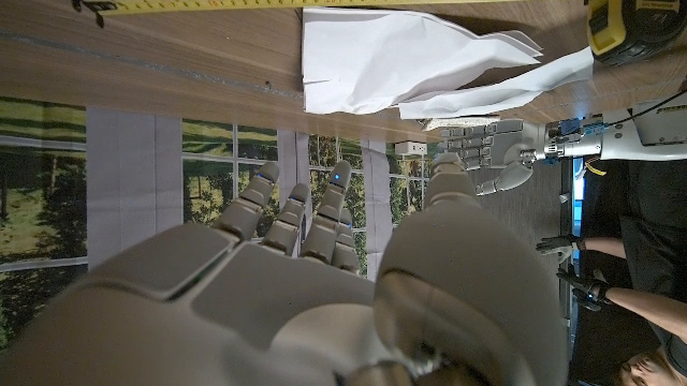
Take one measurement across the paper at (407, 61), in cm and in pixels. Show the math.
Real size ≈ 28.1 cm
Endpoints: (303, 61), (537, 61)
Size in pixels = 537 - 303 = 234 px
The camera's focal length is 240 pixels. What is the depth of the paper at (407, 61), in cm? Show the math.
Depth = focal length * real size / size in pixels = 240 * 28.1 / 234 = 28.8 cm
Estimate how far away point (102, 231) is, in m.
0.477
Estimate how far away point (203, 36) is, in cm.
26.2
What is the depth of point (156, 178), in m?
0.528
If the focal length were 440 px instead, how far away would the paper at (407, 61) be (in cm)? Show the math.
Depth = focal length * real size / size in pixels = 440 * 28.1 / 234 = 52.8 cm
